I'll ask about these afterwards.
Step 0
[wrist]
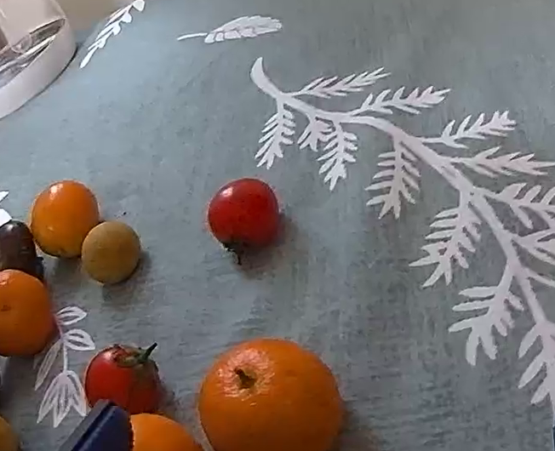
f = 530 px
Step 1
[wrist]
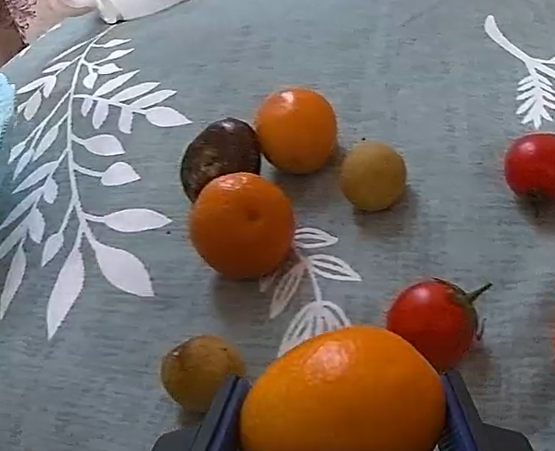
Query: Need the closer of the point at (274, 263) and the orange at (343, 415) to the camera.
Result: the orange at (343, 415)
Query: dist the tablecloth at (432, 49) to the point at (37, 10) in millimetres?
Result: 673 millimetres
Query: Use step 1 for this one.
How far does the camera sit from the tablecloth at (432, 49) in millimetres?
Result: 281 millimetres
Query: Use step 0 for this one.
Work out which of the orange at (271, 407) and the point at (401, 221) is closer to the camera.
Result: the orange at (271, 407)
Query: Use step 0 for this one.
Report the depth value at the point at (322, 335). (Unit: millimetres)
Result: 170 millimetres
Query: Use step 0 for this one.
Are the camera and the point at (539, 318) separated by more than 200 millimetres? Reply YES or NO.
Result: NO
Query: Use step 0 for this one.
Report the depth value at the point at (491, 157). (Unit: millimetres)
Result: 199 millimetres
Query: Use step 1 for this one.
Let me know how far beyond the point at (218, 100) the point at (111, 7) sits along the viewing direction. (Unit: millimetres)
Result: 174 millimetres
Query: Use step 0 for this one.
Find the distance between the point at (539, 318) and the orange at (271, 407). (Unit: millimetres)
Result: 85 millimetres
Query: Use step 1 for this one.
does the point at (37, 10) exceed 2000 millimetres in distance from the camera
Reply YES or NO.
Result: NO
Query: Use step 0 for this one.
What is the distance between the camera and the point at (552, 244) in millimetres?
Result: 161 millimetres
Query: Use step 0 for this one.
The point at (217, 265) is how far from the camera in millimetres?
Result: 214 millimetres
